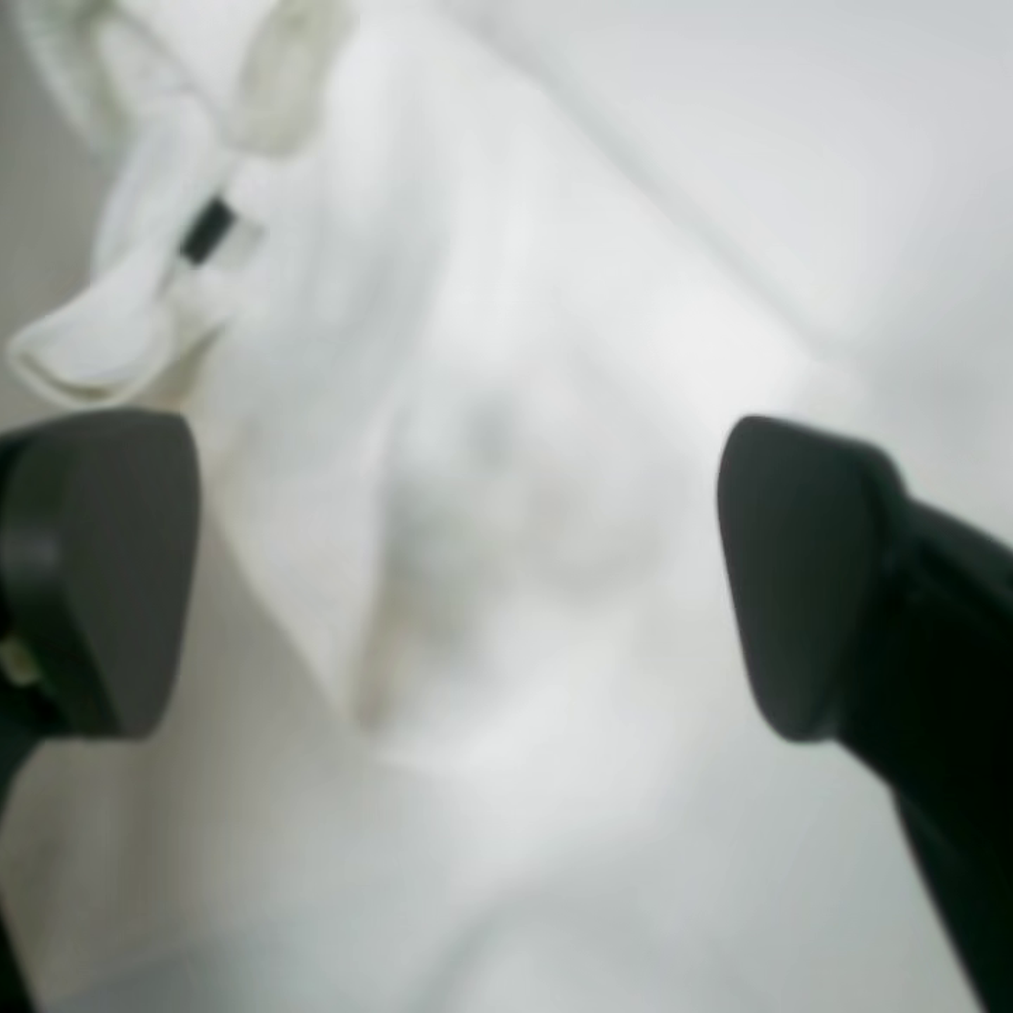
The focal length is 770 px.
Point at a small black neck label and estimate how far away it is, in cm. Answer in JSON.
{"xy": [207, 230], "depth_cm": 31.2}
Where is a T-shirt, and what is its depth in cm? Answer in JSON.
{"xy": [424, 466], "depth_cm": 27.1}
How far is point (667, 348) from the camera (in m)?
0.260
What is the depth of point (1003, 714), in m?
0.060
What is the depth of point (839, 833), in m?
0.208
